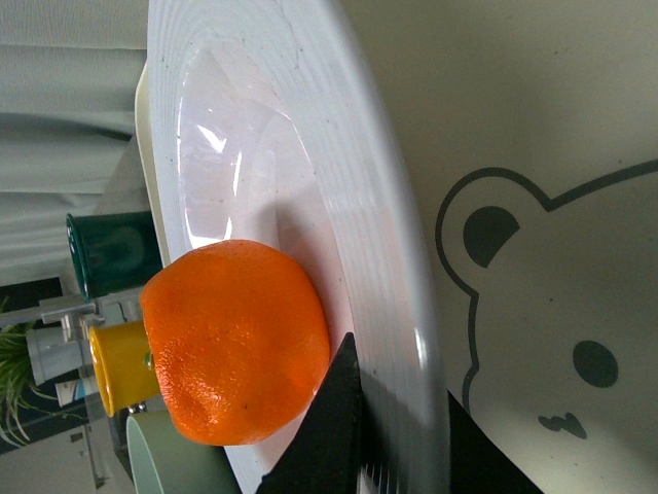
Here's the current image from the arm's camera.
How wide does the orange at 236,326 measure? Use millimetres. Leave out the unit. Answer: 56
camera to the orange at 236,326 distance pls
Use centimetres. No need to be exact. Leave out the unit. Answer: 12
